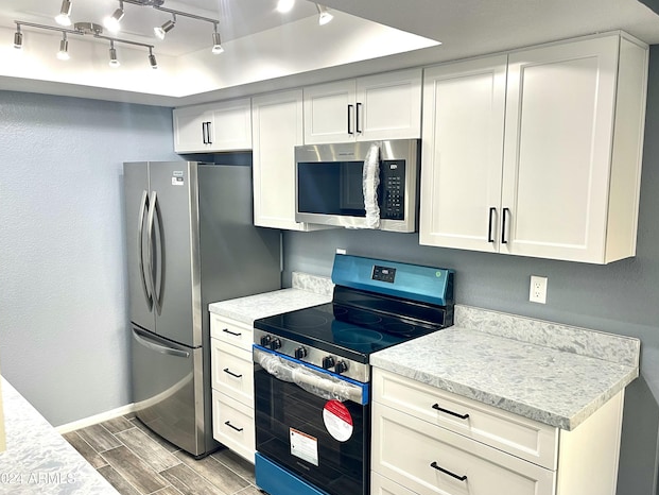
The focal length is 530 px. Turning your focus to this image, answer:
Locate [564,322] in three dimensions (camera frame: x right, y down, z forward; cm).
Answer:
(100, 32, 224)

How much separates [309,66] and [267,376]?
1523mm

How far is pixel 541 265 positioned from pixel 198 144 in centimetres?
233

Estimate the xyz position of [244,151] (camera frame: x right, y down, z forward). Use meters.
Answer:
(-0.55, -0.63, 3.43)

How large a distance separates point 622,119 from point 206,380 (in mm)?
2516

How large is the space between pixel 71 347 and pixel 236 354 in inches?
49.8

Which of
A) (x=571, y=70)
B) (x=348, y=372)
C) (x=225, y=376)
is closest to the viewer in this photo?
(x=571, y=70)

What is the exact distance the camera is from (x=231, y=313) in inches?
114

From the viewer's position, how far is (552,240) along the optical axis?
6.53 ft

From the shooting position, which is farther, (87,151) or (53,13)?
(87,151)

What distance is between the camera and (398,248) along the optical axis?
283 cm

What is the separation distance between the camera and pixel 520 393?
180 cm

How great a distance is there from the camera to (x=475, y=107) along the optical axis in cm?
214

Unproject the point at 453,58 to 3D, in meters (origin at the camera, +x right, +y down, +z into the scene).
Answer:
(0.51, -0.78, 2.17)

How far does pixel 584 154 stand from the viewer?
187cm

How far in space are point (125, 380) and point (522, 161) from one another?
119 inches

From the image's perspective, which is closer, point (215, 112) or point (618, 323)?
point (618, 323)

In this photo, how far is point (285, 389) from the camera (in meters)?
2.56

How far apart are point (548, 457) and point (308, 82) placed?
200cm

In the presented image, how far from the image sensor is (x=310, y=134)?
9.15 ft

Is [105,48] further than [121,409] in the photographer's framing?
No

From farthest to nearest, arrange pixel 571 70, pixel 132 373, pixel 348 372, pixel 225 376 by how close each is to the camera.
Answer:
pixel 132 373, pixel 225 376, pixel 348 372, pixel 571 70

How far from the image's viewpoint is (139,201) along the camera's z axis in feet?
10.9
